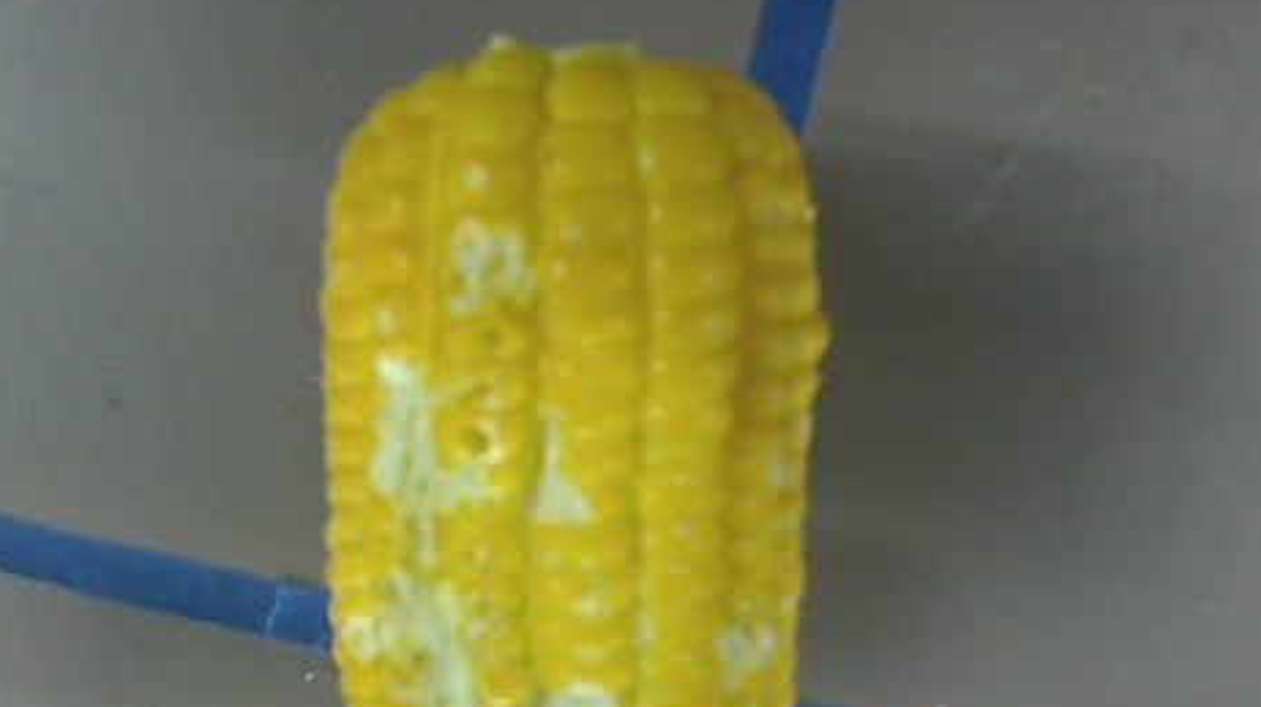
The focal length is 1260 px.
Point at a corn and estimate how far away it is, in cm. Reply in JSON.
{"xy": [574, 331], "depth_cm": 10.4}
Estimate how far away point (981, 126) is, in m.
0.188
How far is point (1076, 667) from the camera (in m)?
0.200
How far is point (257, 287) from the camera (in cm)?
20.2
